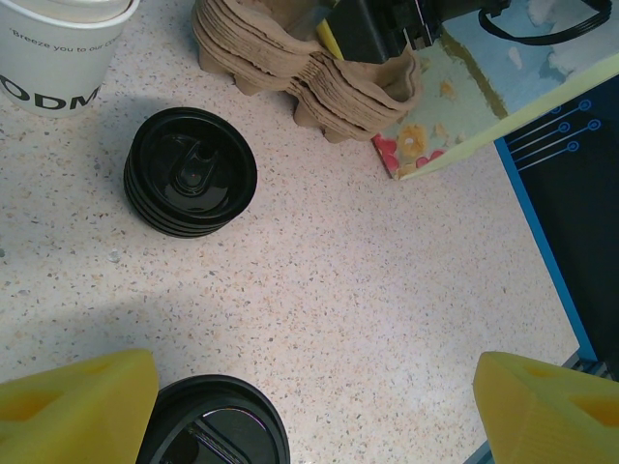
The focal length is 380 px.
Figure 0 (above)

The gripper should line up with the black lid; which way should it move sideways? left
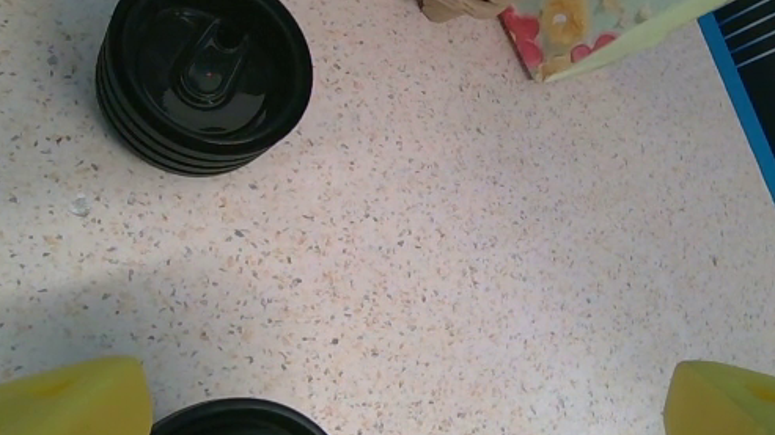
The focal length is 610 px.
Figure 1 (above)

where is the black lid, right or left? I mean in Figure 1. left
